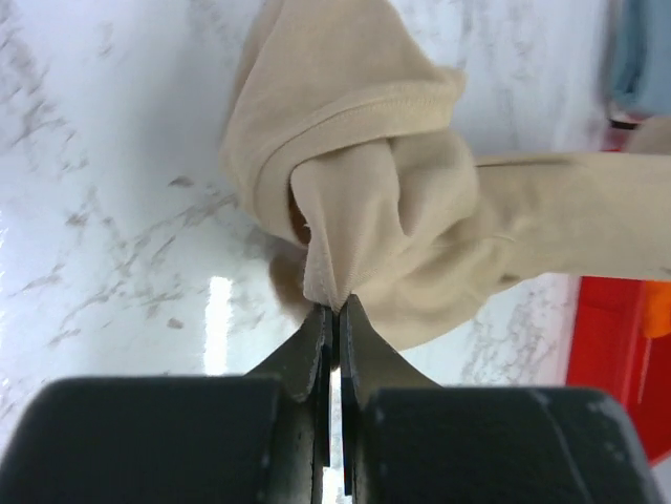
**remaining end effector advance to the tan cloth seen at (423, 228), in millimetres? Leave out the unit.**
72

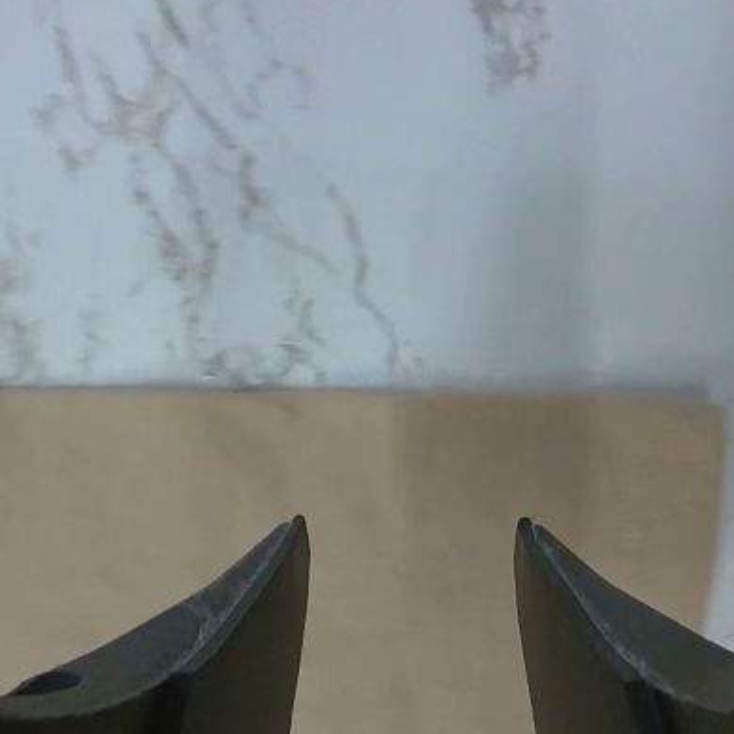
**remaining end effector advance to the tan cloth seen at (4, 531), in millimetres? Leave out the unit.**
33

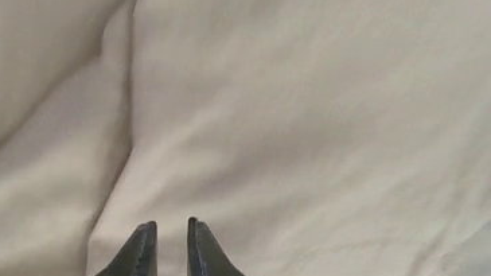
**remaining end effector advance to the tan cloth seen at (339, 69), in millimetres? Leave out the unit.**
78

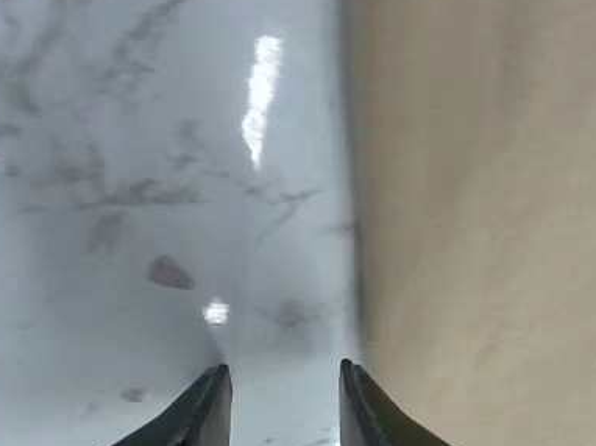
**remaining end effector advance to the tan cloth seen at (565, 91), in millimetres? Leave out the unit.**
43

